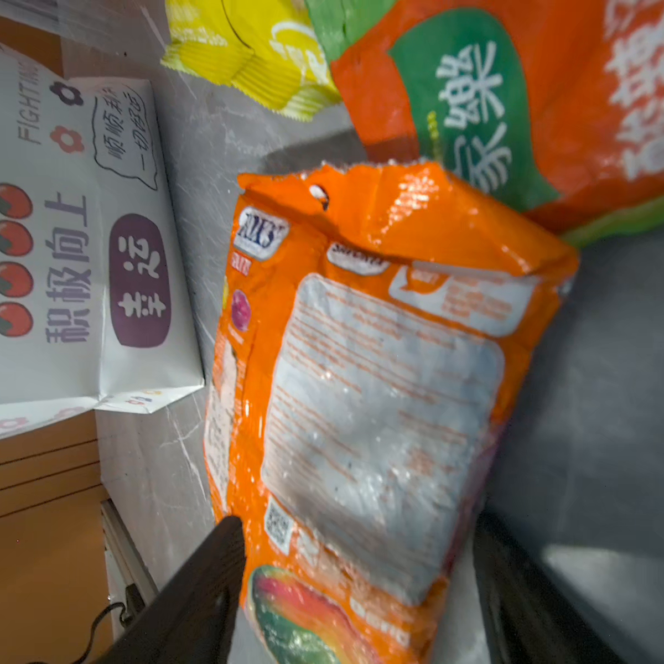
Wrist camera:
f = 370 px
Question: If the arm swaps the places of the yellow snack packet near [246, 45] and the orange fruit-print snack packet near [397, 286], which way does the orange fruit-print snack packet near [397, 286] travel in the image, left or right?
Answer: left

Question: Placing cropped thumbnails of the orange fruit-print snack packet near [397, 286] and the yellow snack packet near [246, 45] side by side in their original left-to-right order, which would be at the right end, the yellow snack packet near [246, 45] or the orange fruit-print snack packet near [397, 286]?
Answer: the orange fruit-print snack packet

